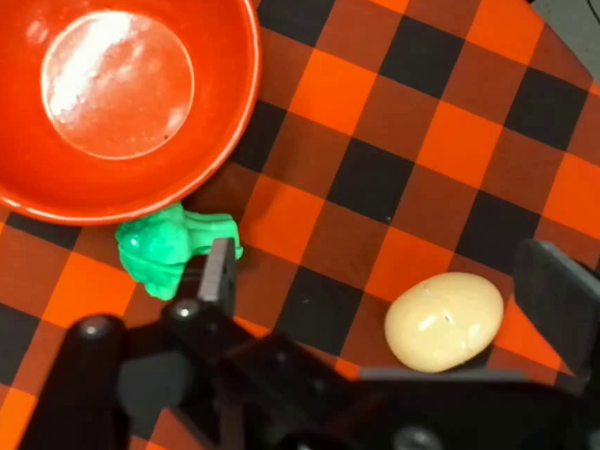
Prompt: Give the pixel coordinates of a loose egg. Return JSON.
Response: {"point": [444, 321]}

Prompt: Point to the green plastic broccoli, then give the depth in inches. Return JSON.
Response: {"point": [155, 247], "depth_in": 9.6}

